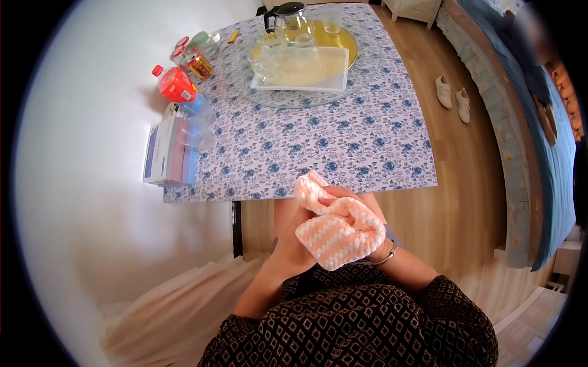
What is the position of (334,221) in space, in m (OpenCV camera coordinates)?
(0.037, 0.043, 0.212)

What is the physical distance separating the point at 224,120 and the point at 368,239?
489mm

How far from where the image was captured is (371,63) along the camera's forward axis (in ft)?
1.45

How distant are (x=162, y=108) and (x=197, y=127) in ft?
0.64

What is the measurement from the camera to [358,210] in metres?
0.20

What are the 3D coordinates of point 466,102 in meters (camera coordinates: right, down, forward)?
(1.230, -0.619, 0.899)

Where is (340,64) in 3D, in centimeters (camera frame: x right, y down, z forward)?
(10.1, -31.9, 41.9)

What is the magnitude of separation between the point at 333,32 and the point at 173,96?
52.2cm

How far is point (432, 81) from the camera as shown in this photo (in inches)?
42.69

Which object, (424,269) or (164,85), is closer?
(424,269)

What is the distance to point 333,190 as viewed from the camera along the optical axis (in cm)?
26.2

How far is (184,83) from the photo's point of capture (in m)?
0.39

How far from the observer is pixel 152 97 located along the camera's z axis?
1.365 ft

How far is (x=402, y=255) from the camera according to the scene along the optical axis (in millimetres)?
263

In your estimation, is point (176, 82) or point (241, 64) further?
point (241, 64)

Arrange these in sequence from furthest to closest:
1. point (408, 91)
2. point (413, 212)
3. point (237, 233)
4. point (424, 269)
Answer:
point (237, 233) > point (413, 212) > point (408, 91) > point (424, 269)

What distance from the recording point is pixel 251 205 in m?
1.06

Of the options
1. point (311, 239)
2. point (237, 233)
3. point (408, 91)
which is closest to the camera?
point (311, 239)

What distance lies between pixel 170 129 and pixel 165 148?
2.32 inches

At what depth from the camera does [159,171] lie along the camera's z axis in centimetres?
40.3

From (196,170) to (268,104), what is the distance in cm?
27.6

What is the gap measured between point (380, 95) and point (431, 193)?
0.78 m

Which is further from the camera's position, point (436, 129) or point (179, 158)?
point (436, 129)
